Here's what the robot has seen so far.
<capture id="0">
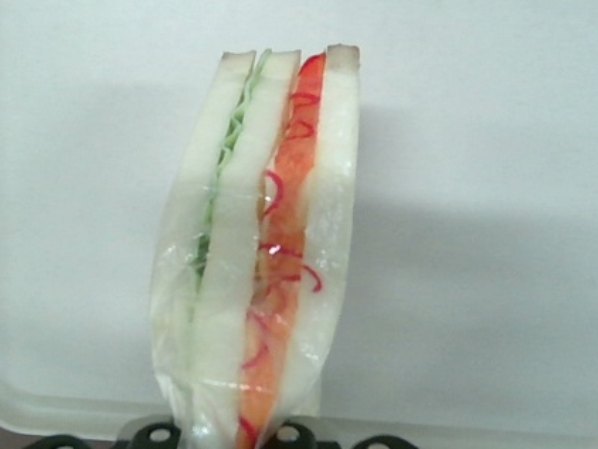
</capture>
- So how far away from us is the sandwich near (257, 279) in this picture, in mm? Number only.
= 130
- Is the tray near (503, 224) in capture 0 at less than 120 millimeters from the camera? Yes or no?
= No.
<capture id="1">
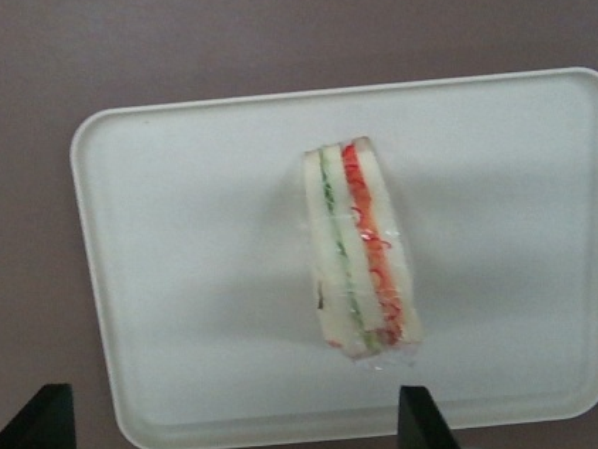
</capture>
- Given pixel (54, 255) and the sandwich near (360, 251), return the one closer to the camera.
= sandwich near (360, 251)
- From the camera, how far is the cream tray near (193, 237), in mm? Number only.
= 397
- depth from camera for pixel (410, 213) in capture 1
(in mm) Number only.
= 398
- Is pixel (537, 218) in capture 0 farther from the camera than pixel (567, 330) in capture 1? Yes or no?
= No.
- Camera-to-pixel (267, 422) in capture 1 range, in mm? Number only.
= 435
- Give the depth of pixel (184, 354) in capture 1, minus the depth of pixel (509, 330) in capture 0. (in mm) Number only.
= 119
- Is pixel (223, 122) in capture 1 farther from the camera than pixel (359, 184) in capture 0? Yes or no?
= Yes.
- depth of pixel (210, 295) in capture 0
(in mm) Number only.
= 128
